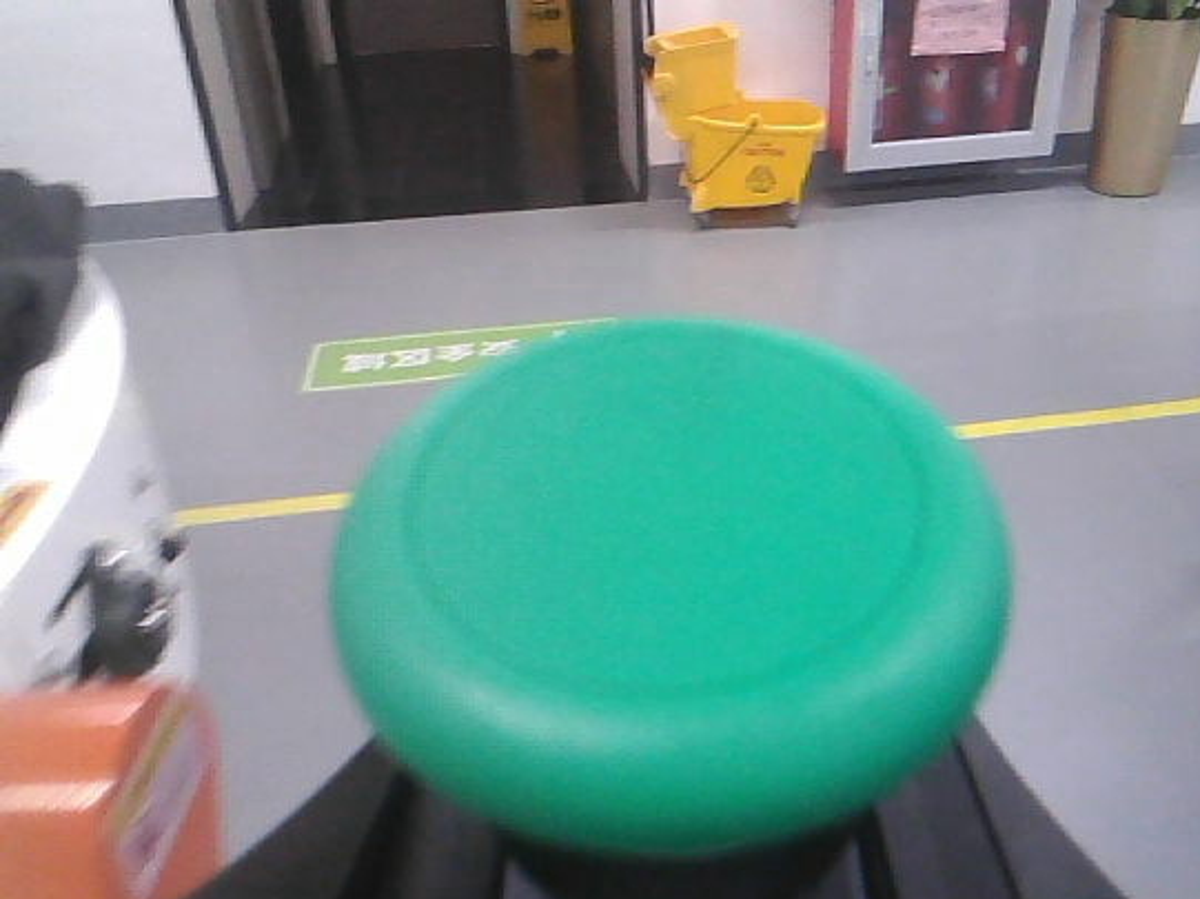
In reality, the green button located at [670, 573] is 1.8in wide.
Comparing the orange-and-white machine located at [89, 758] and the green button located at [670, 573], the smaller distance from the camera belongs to the green button.
